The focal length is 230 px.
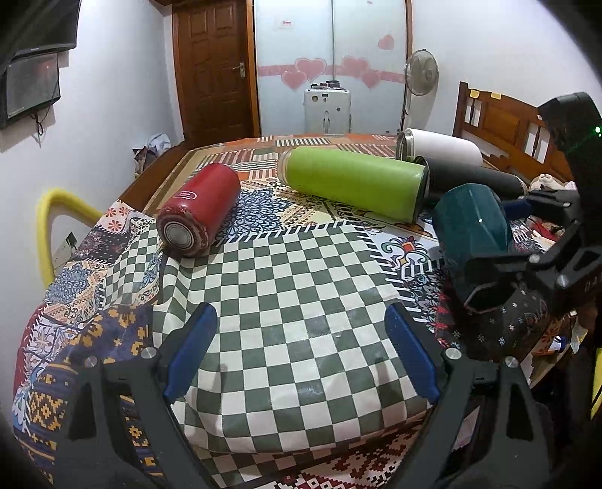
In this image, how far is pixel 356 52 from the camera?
60.83 inches

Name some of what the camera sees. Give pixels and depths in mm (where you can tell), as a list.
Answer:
- yellow tube (43,224)
- green bottle (358,181): 229 mm
- red bottle (199,211): 185 mm
- checkered cloth (294,301): 164 mm
- wooden headboard (504,132)

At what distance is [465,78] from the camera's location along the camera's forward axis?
41.49 inches

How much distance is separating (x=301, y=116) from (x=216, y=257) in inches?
81.81

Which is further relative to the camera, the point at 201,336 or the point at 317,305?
the point at 317,305

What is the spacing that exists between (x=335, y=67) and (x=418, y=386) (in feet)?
7.482

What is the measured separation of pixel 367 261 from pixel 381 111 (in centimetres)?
229.8

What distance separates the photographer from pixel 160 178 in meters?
0.792

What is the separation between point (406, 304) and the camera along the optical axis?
0.504 feet

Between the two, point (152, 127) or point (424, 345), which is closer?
point (424, 345)

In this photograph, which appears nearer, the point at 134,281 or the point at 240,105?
the point at 134,281

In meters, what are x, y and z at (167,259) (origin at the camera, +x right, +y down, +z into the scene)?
(-0.119, 0.016, 0.181)

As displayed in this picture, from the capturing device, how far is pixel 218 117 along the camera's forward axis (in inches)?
89.12

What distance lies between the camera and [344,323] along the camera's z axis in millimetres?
146

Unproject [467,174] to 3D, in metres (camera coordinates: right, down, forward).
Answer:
(0.204, -0.083, 0.222)

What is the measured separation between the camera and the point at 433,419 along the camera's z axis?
4.0cm

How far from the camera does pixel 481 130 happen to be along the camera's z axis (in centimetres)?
109.0

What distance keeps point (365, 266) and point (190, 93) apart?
2824 millimetres
